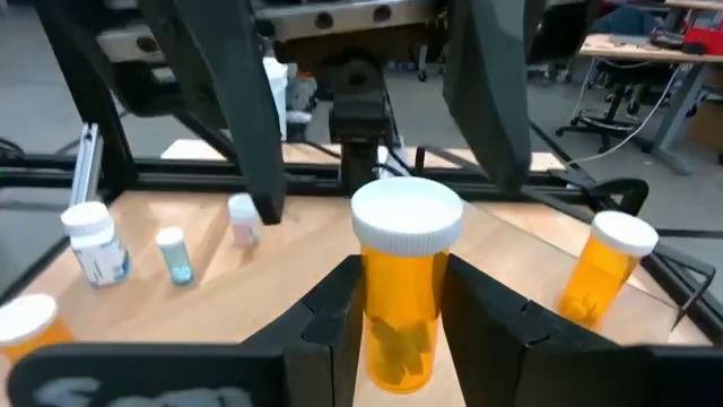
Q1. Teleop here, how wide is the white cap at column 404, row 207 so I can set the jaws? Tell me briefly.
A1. Just about 1.0 inches.

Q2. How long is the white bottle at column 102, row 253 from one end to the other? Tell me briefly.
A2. It's about 3.5 inches long.

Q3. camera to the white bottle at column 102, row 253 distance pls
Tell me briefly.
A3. Somewhere near 14.8 inches.

